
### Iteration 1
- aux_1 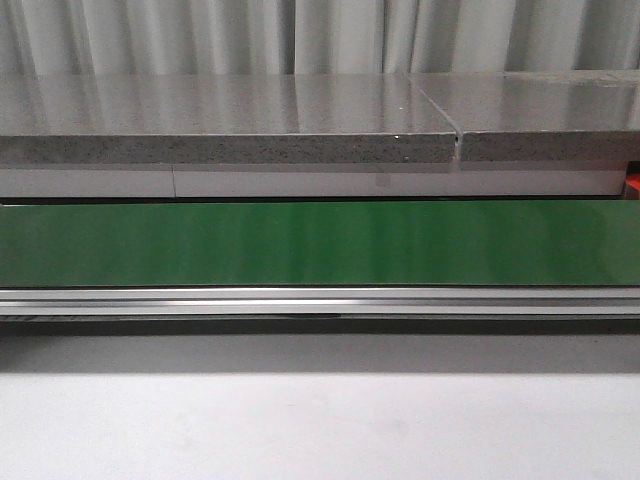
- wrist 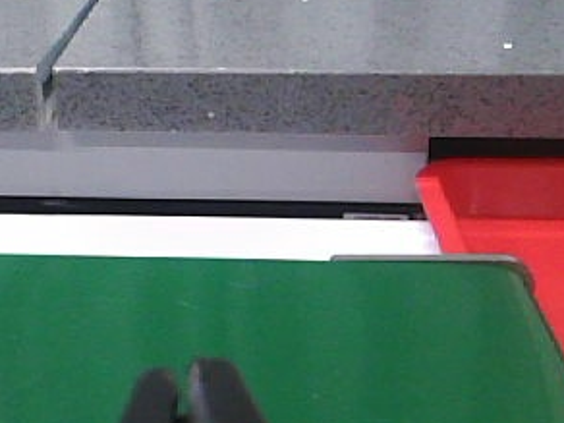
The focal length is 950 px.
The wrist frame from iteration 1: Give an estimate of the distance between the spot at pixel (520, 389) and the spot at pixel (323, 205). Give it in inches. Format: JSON {"result_in": 11}

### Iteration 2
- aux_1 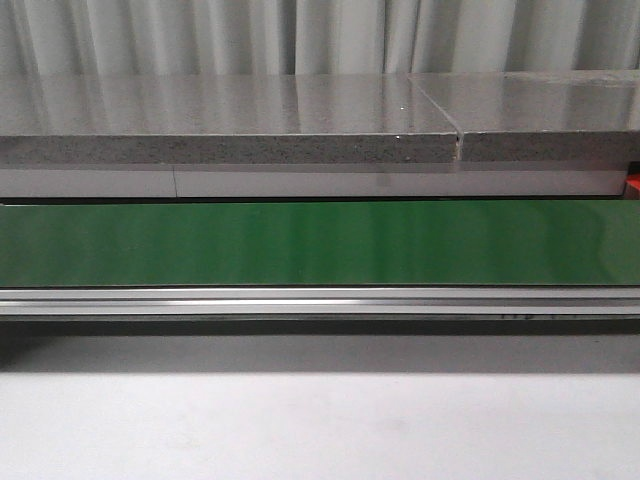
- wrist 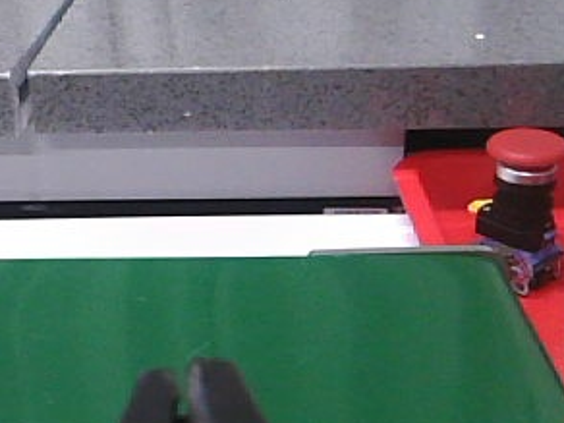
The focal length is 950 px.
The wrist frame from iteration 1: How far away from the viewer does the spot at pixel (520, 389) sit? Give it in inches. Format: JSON {"result_in": 13}
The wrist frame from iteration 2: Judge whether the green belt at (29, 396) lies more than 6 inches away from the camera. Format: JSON {"result": true}
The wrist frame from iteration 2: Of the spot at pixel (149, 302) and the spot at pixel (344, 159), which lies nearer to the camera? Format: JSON {"result": "spot at pixel (149, 302)"}
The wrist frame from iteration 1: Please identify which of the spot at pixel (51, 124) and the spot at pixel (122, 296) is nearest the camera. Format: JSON {"result": "spot at pixel (122, 296)"}
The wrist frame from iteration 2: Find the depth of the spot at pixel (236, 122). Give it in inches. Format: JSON {"result_in": 21}
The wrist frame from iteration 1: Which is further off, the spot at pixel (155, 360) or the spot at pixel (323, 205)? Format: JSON {"result": "spot at pixel (323, 205)"}
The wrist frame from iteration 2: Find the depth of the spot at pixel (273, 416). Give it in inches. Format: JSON {"result_in": 12}
